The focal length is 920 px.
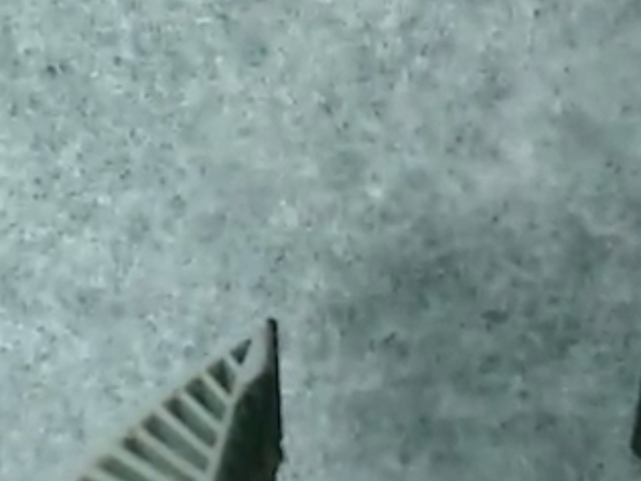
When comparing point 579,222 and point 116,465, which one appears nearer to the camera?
point 116,465

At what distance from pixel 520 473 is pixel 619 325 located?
0.031 meters

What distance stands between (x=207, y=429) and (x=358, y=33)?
0.083 m

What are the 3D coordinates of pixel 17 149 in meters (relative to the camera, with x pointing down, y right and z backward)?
(-0.017, -0.055, -0.170)

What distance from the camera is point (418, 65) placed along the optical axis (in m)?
0.162

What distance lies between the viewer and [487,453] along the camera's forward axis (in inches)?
6.32

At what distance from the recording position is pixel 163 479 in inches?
3.88

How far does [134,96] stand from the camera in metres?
0.168

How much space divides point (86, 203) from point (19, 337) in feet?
0.090

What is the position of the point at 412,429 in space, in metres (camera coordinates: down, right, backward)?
(0.033, 0.016, -0.162)

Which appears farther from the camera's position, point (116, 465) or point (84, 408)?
point (84, 408)

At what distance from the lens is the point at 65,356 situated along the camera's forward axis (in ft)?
0.559

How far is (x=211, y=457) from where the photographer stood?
10.2cm

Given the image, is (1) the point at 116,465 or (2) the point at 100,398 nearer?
(1) the point at 116,465

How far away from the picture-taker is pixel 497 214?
0.160m

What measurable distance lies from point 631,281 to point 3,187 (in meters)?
0.114

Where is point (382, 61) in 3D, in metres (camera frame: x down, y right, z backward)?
(-0.032, 0.011, -0.163)

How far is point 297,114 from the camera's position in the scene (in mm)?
164

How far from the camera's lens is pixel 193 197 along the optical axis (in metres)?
0.167

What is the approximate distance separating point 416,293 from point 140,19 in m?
0.070

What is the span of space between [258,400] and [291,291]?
0.047 meters
